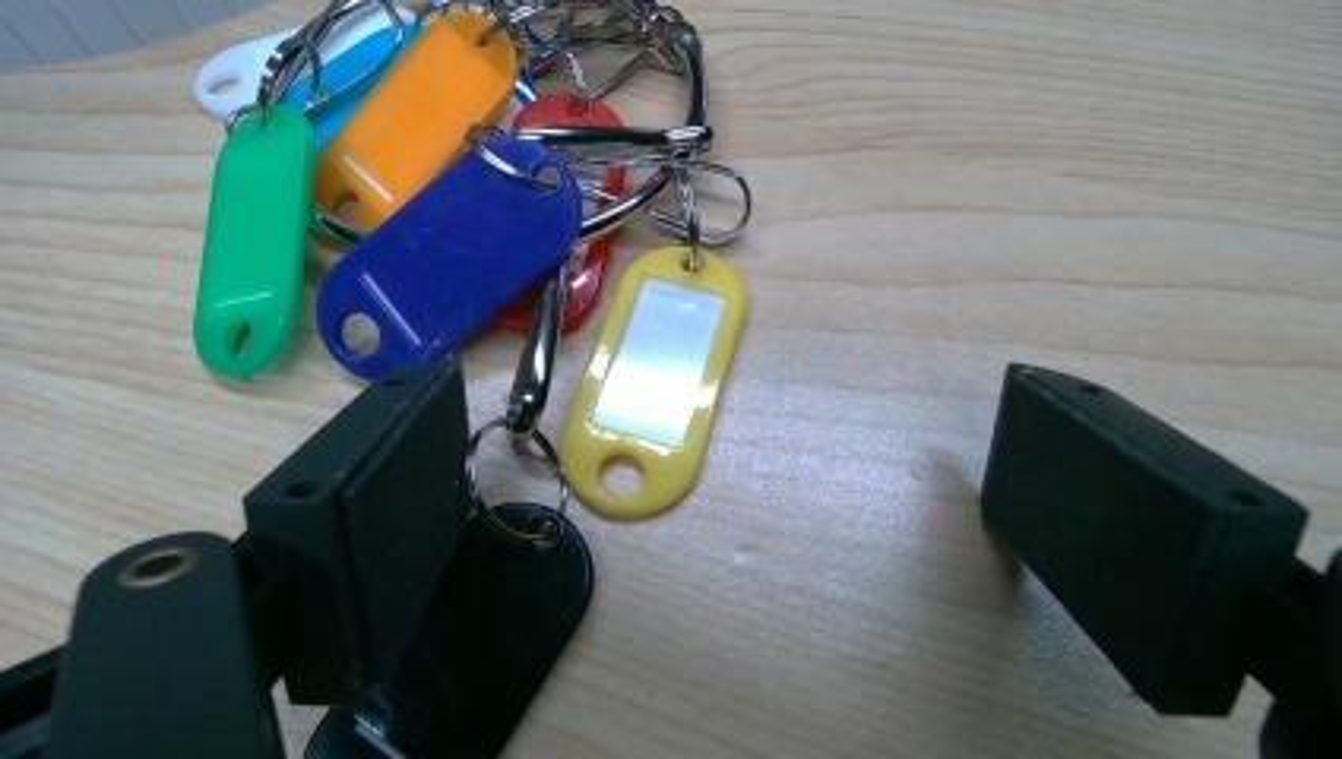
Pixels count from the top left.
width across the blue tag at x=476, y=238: 0.022 meters
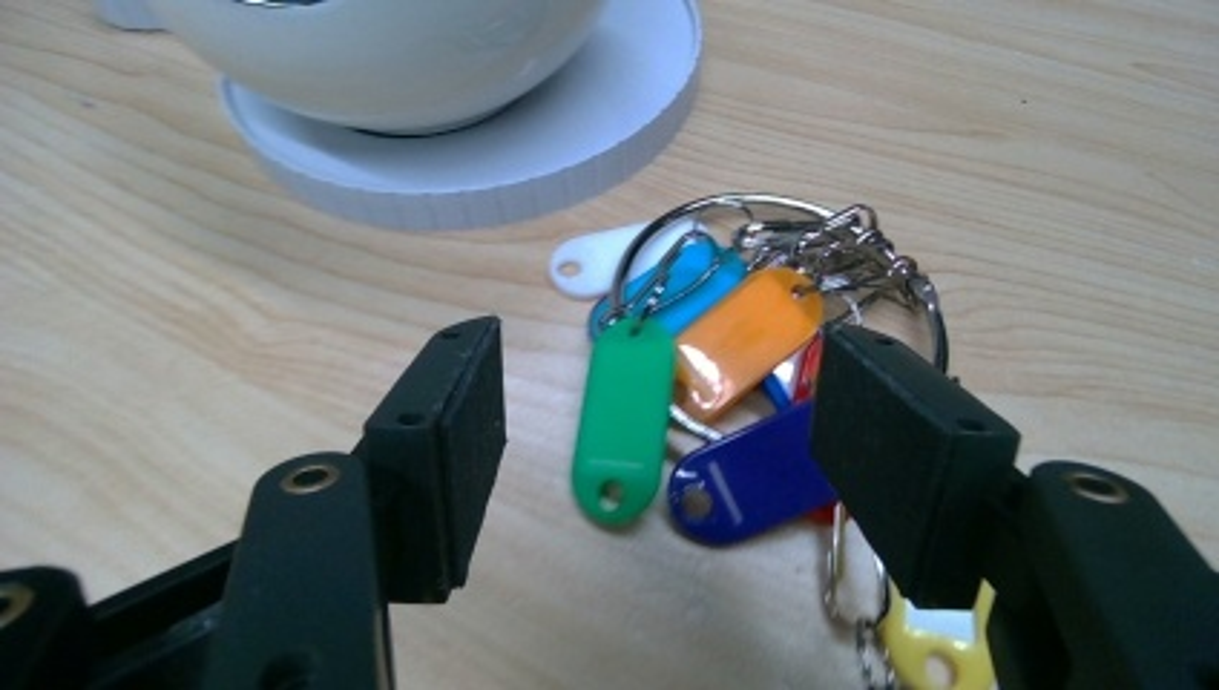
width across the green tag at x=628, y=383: 0.020 meters
